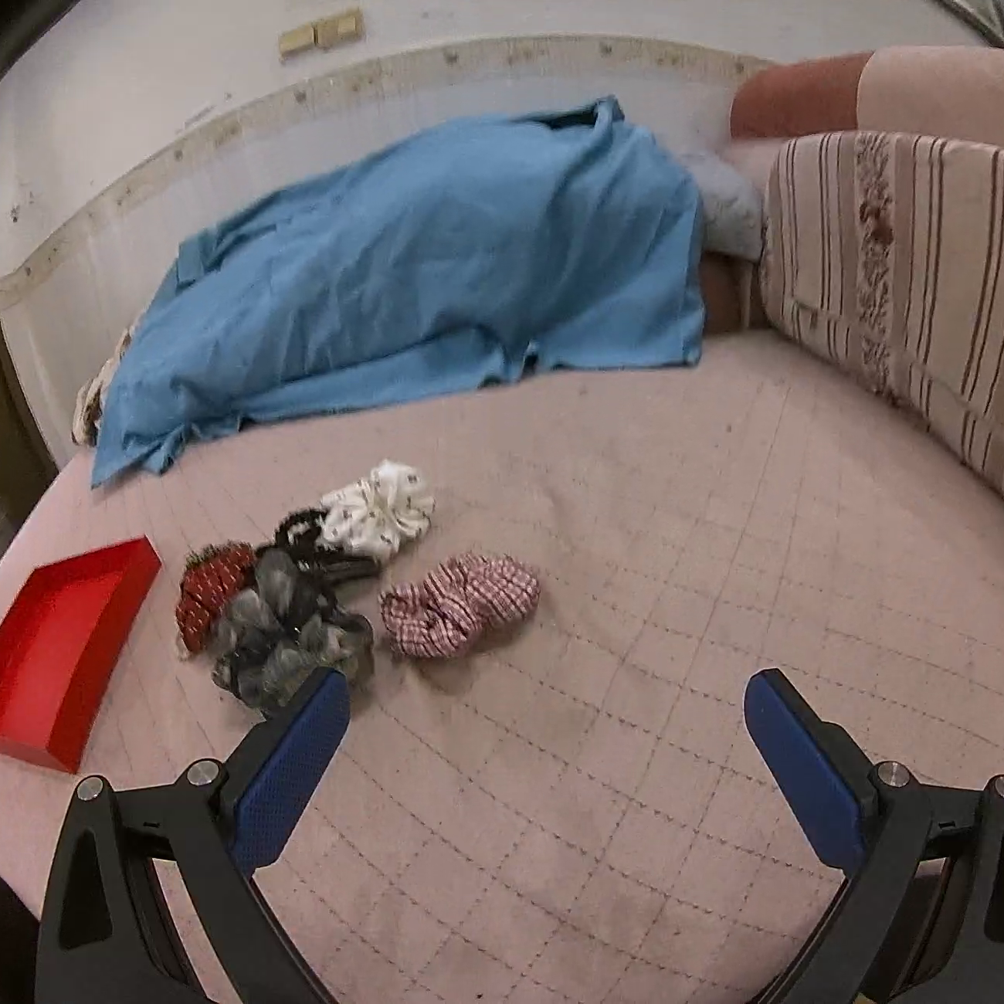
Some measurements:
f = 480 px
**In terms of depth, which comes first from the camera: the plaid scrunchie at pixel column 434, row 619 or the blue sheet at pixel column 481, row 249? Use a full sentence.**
Of the plaid scrunchie at pixel column 434, row 619 and the blue sheet at pixel column 481, row 249, the camera is closer to the plaid scrunchie.

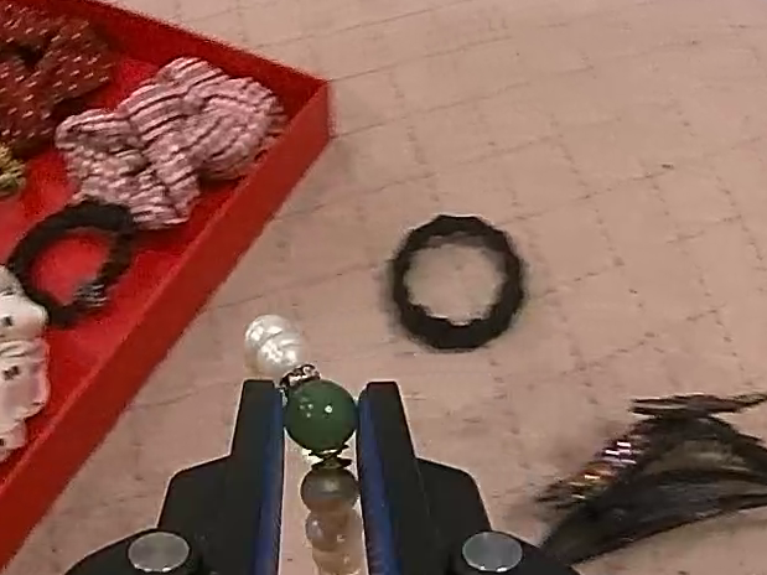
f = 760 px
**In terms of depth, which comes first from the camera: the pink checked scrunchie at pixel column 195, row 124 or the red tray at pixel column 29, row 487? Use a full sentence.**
Of the pink checked scrunchie at pixel column 195, row 124 and the red tray at pixel column 29, row 487, the camera is closer to the red tray.

